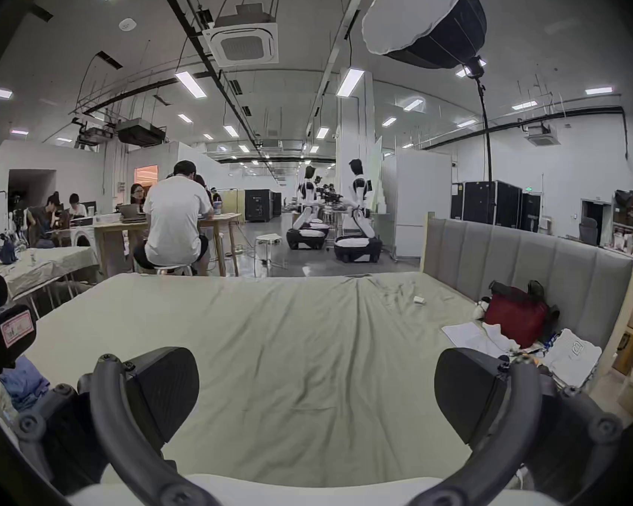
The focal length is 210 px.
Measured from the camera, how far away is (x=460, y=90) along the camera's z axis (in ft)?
14.905

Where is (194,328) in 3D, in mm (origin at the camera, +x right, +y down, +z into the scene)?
(-413, 259, 616)

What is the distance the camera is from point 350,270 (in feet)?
9.220

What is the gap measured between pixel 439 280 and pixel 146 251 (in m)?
1.959

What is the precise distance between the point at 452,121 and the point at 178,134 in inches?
417.02

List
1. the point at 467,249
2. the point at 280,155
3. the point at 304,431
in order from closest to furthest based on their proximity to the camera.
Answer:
the point at 304,431 → the point at 467,249 → the point at 280,155

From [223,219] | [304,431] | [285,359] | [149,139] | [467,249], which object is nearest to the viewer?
[304,431]

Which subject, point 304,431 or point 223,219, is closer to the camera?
point 304,431

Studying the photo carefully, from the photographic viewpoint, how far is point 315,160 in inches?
306.14

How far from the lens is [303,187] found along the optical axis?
3683mm

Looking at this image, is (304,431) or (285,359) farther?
(285,359)

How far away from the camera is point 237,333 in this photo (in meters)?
0.626

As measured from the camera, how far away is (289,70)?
4.869 meters

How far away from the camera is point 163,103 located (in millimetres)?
5361

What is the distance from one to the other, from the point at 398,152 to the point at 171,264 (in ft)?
10.485

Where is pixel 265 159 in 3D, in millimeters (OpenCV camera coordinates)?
(-2020, -3700, 7724)

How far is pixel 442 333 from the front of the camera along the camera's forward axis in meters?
0.607

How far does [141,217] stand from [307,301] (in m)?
2.041

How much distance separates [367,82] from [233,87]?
4471 mm

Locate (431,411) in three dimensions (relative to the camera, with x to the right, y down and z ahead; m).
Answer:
(0.245, 0.344, 0.332)

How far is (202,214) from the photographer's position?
1.510 meters

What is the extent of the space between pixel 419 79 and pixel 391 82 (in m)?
0.931
